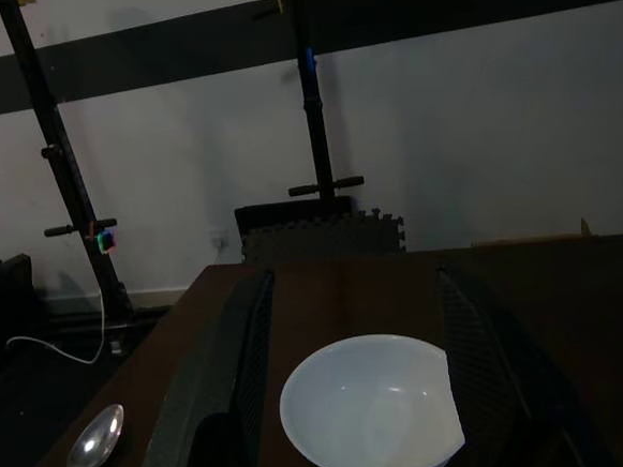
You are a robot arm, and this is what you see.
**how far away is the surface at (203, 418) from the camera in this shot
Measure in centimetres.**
6.5 centimetres, roughly.

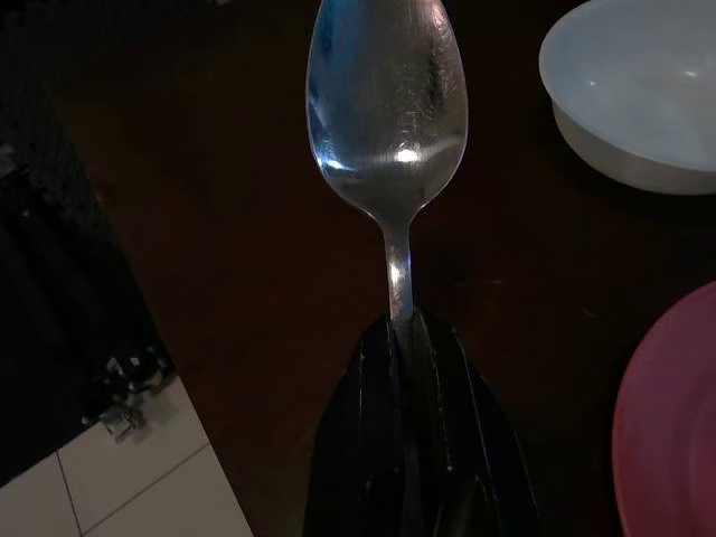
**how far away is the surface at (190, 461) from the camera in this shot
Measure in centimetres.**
80.3 centimetres, roughly.

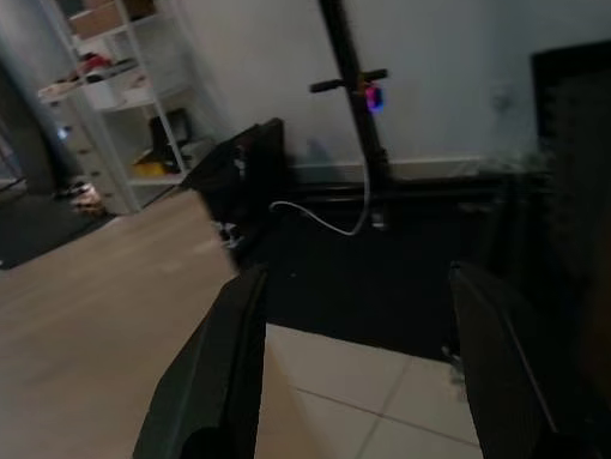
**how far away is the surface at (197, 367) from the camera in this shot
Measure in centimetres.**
7.6 centimetres, roughly.

